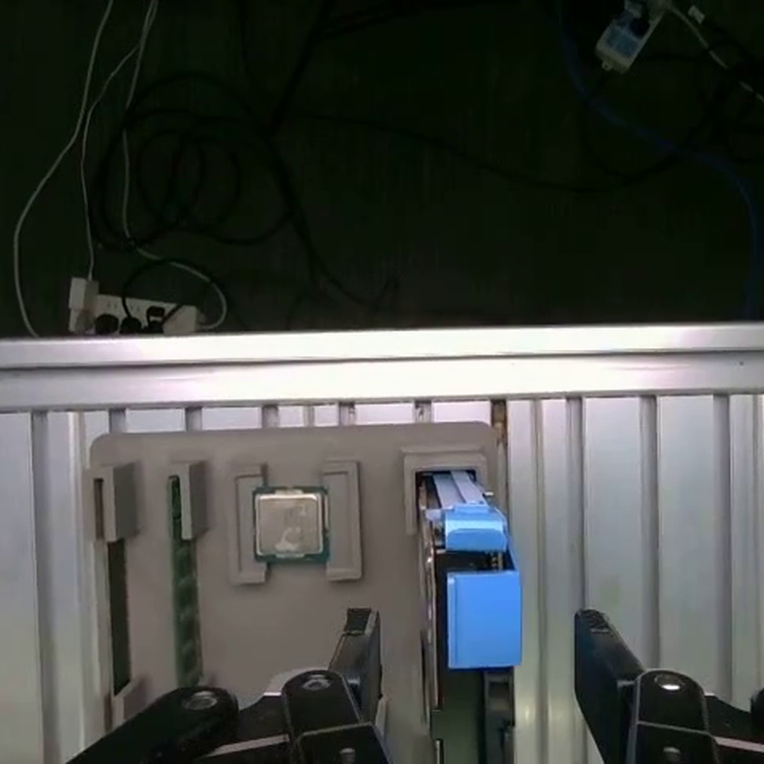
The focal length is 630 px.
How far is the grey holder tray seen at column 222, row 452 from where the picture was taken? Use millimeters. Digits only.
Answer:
322
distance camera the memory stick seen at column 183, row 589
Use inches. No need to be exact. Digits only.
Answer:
12
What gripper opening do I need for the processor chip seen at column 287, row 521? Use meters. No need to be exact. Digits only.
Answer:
0.04
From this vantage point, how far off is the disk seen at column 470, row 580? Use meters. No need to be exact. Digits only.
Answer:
0.17
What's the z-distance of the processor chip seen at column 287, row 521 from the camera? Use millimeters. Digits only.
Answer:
312
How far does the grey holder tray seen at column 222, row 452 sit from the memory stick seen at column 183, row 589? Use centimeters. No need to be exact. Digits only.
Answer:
7
